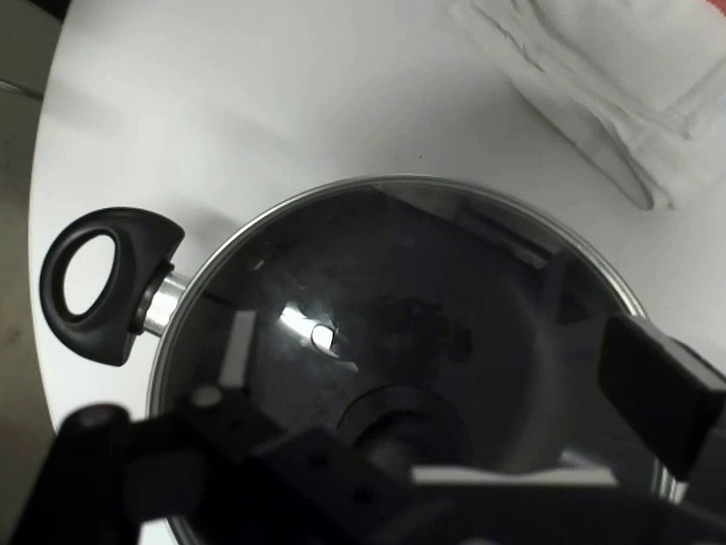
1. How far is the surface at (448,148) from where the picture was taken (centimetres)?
Roughly 39.2 cm.
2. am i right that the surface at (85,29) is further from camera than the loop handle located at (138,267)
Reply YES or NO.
YES
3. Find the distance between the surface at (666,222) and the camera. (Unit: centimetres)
39.5 cm, roughly.
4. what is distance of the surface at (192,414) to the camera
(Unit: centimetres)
Looks like 11.1 cm.
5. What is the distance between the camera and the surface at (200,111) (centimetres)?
I'd estimate 39.2 cm.
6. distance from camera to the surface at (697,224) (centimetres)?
Maybe 39.5 cm.
